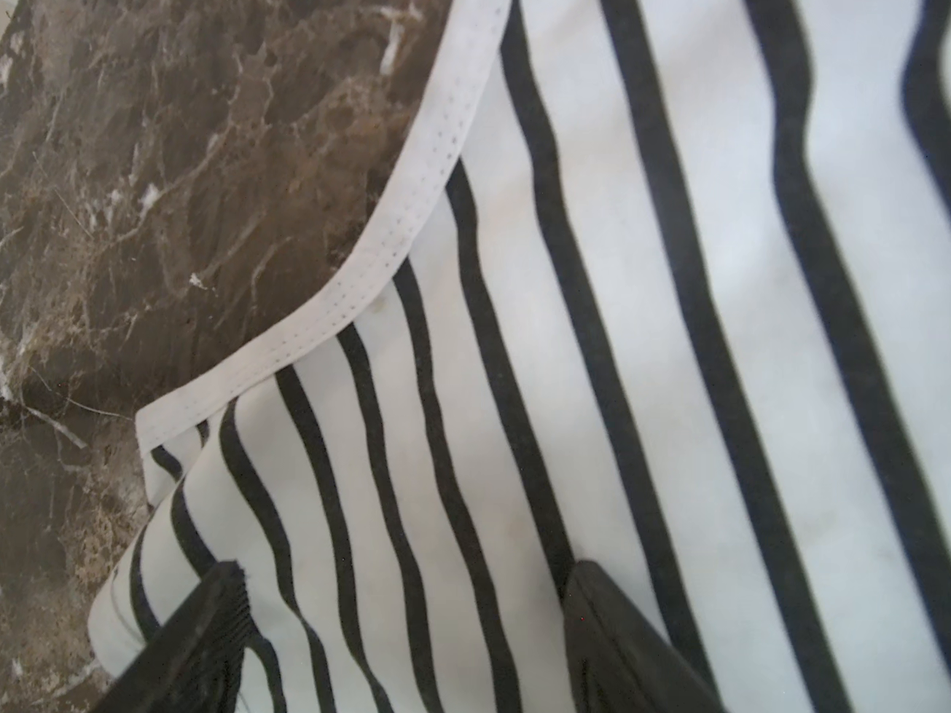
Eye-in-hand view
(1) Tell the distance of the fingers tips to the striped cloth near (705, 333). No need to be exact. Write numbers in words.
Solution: sixty-nine millimetres
